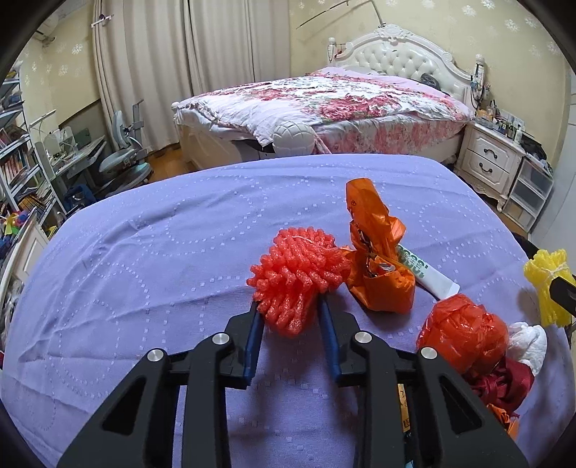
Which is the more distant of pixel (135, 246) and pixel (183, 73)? Pixel (183, 73).
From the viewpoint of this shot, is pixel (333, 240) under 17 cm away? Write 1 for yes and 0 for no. 1
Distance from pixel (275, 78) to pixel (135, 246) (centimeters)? 313.9 cm.
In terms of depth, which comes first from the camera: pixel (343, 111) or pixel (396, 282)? Pixel (396, 282).
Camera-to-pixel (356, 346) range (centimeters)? 7.2 cm.
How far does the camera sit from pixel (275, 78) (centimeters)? 240.8 cm.
